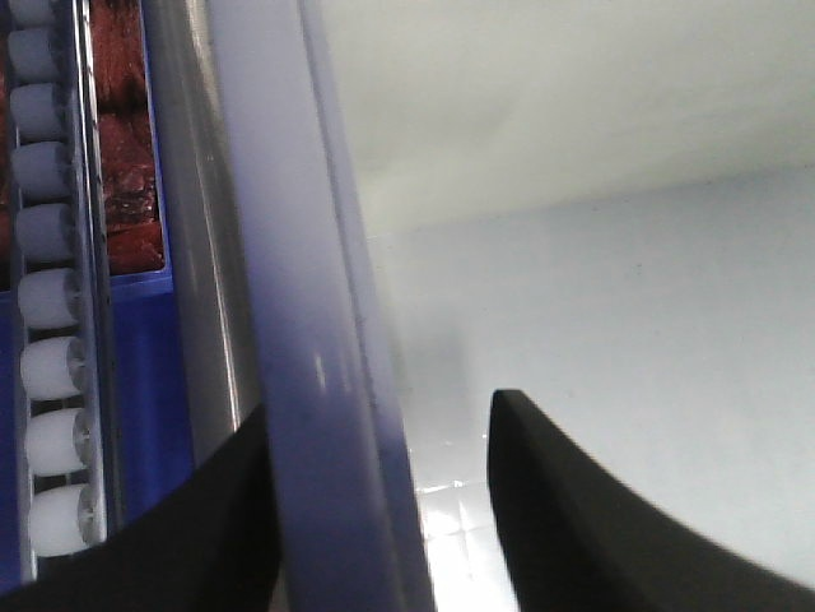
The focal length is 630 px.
Question: Lining up with the grey metal roller rail — what's the left/right and up/down move for the gripper? Round it. Don't use digits.
Answer: Left: eighteen centimetres; up: seven centimetres.

Question: Project the fingertip-to-grey metal roller rail vector onto the approach axis: how long is it? Round it. Don't use digits.
Answer: Thirty centimetres.

